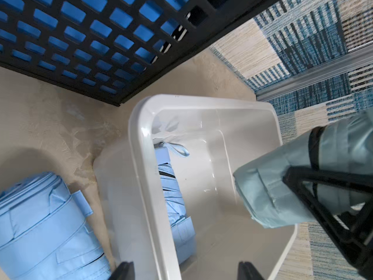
<question>Which is closer to the gripper's fingertips, the teal umbrella at (348, 154) or the box at (141, 160)?</question>
<answer>the box</answer>
